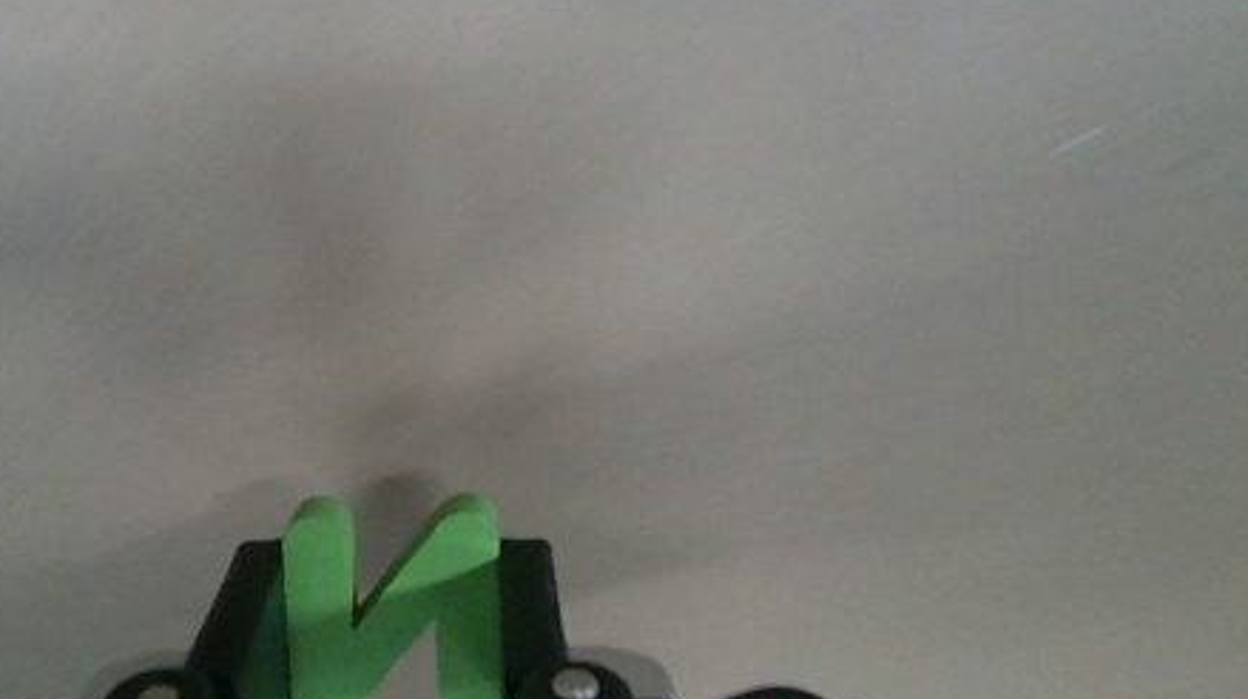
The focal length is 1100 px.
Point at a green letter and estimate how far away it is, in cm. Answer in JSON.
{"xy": [348, 646], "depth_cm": 14.6}
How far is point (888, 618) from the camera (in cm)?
18.1
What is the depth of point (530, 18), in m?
0.160
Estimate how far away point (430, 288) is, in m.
0.168
